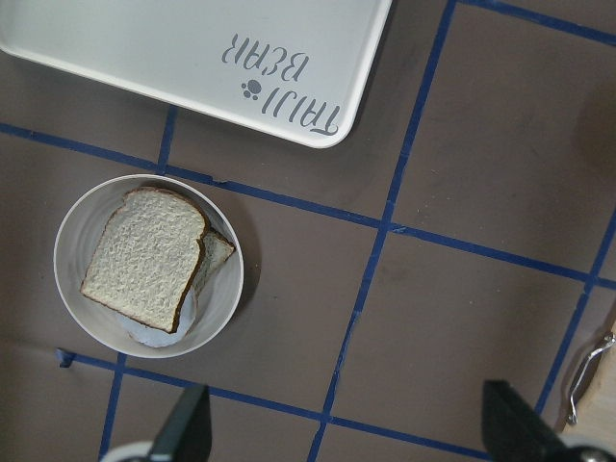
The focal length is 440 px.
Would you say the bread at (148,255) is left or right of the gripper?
Left.
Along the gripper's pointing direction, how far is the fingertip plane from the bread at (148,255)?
29.9 cm.
